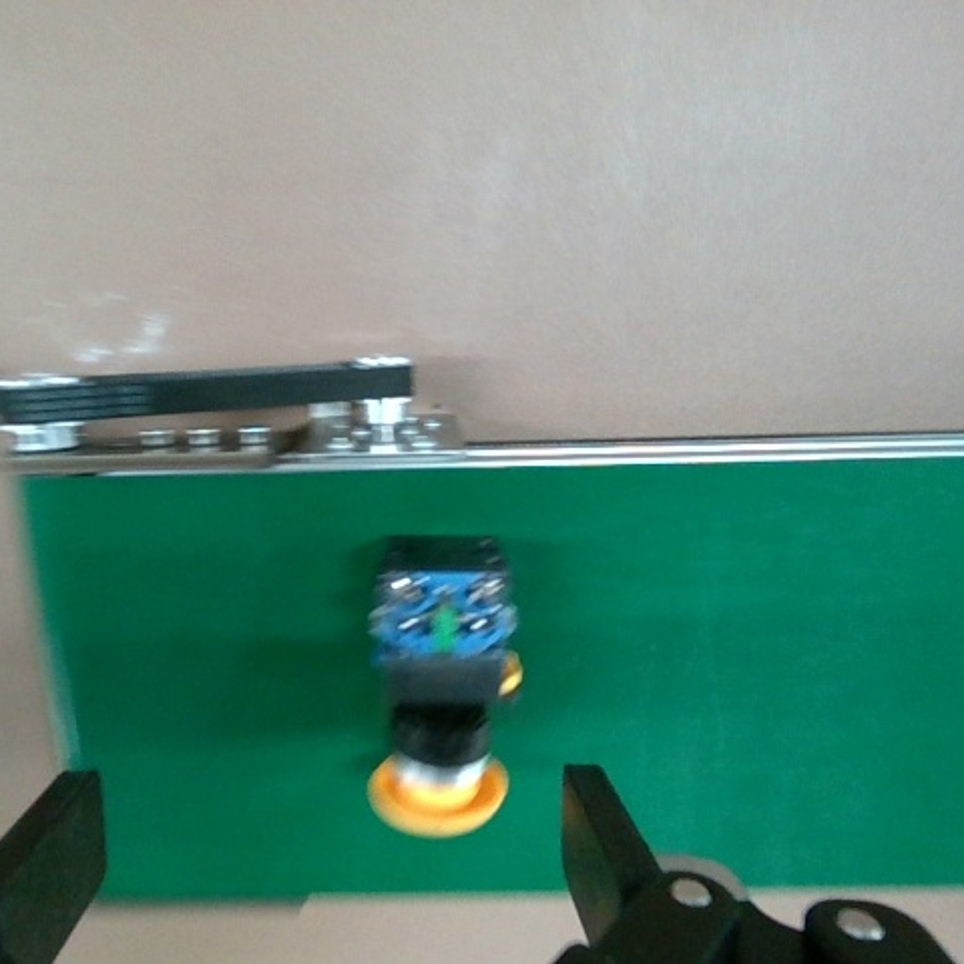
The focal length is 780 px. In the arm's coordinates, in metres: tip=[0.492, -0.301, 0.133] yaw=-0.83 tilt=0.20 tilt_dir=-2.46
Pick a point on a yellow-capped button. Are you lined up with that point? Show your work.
Yellow-capped button: pixel (440, 673)
Going straight down, the gripper lands at: (353, 631)
Gap right in the picture ≈ 0.025 m
Gap up in the picture ≈ -0.001 m
Picture right, in the arm's axes = (cos(yaw), sin(yaw)) = (cos(-0.83), sin(-0.83)) = (0.675, -0.738)
Picture up, in the arm's axes = (-sin(yaw), cos(yaw)) = (0.738, 0.675)
Move = gap right × picture right + gap up × picture up = 0.025 × (0.675, -0.738) + (-0.001) × (0.738, 0.675) = (0.016, -0.019) m
New position = tip + move = (0.492, -0.301) + (0.016, -0.019) = (0.508, -0.320) m
Length of the move = √(0.016² + (-0.019)²) = 0.025 m
Lined up (within 0.02 m)? 0.025 ≥ 0.02, so no
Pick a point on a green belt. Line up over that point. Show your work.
Green belt: pixel (782, 663)
Going straight down, the gripper lands at: (353, 631)
Gap right in the picture ≈ 0.130 m
Gap up in the picture ≈ -0.013 m
Picture right, in the arm's axes = (cos(yaw), sin(yaw)) = (cos(-0.83), sin(-0.83)) = (0.675, -0.738)
Picture up, in the arm's axes = (-sin(yaw), cos(yaw)) = (0.738, 0.675)
Move = gap right × picture right + gap up × picture up = 0.130 × (0.675, -0.738) + (-0.013) × (0.738, 0.675) = (0.078, -0.105) m
New position = tip + move = (0.492, -0.301) + (0.078, -0.105) = (0.570, -0.406) m
Length of the move = √(0.078² + (-0.105)²) = 0.131 m
Lined up already (within 0.02 m)? 0.131 ≥ 0.02, so no
